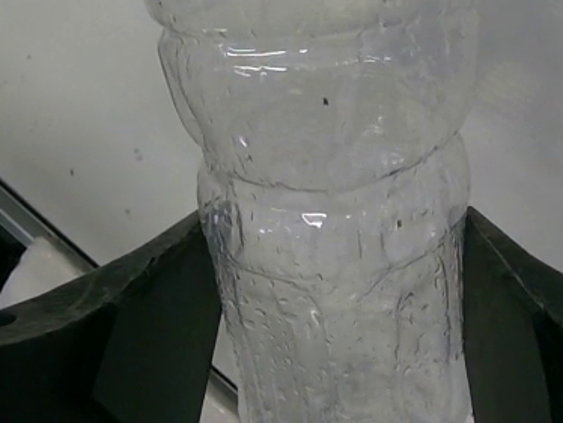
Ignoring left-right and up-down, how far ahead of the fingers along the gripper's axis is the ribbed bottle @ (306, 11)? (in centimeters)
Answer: 1.2 centimeters
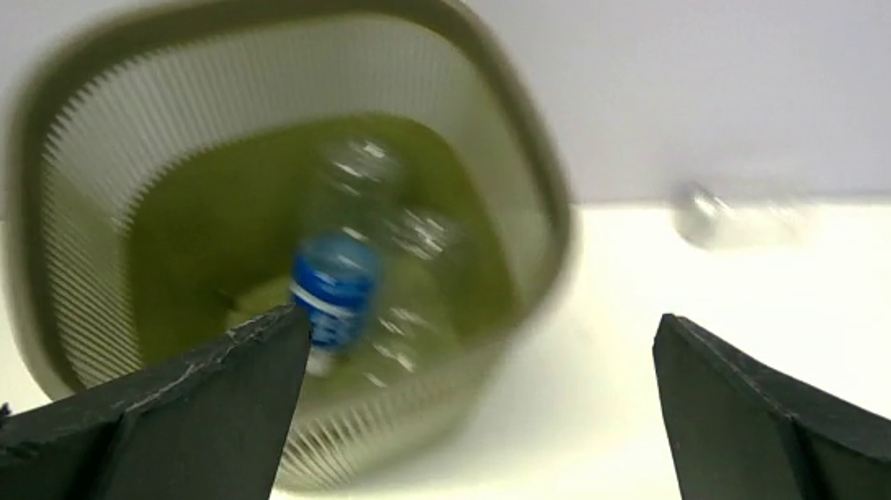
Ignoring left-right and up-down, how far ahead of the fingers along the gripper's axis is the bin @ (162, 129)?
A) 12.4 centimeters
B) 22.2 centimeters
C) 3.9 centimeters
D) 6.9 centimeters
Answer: B) 22.2 centimeters
